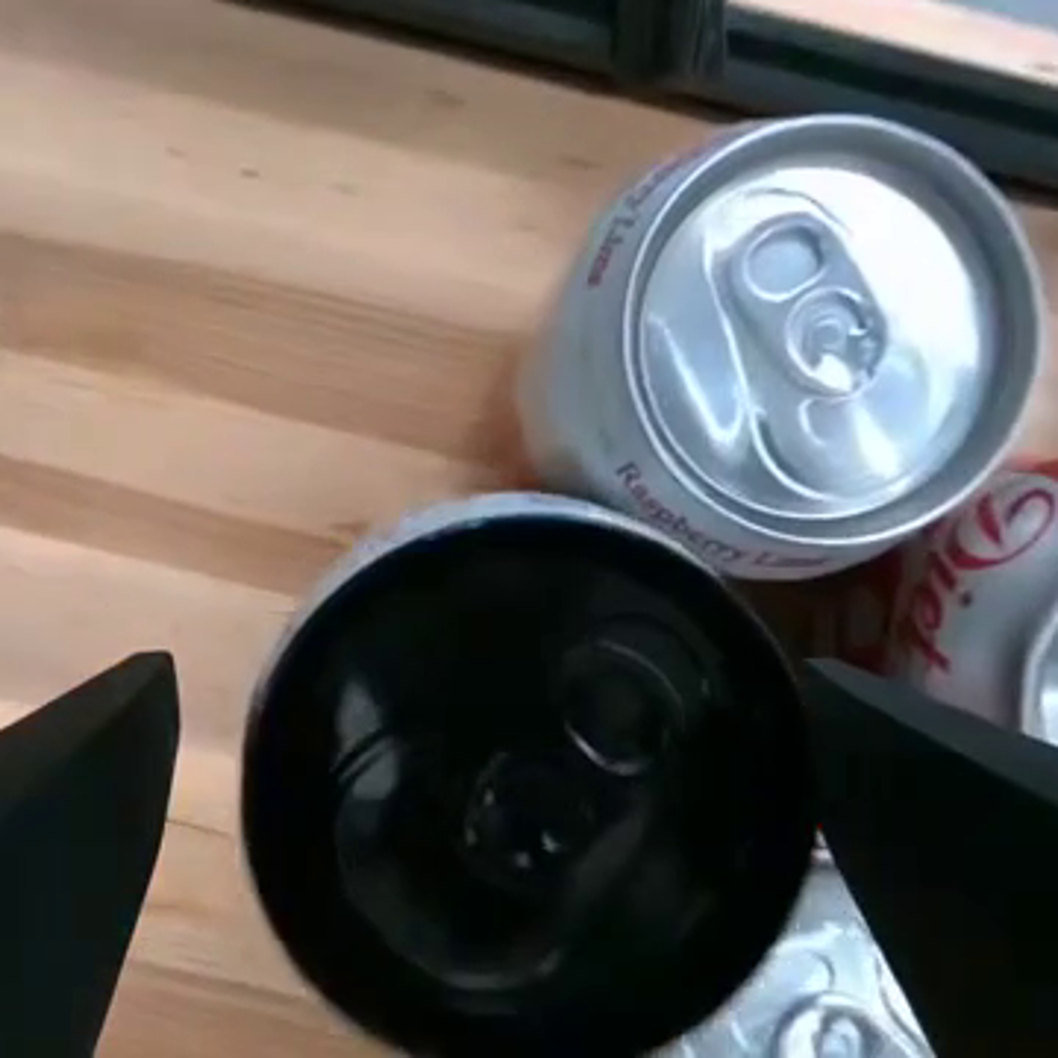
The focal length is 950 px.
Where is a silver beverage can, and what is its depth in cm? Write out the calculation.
Location: (783, 368)
Opposite edges: (593, 235), (1007, 446)
Apparent size = sqrt((1007 - 593)^2 + (446 - 235)^2) = 465 px
True size ≈ 6.0 cm
Depth = focal length * true size / apparent size = 950 * 6.0 / 465 = 12.3 cm
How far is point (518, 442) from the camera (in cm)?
23.7
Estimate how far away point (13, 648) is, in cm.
23.8
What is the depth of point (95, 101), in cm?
23.1
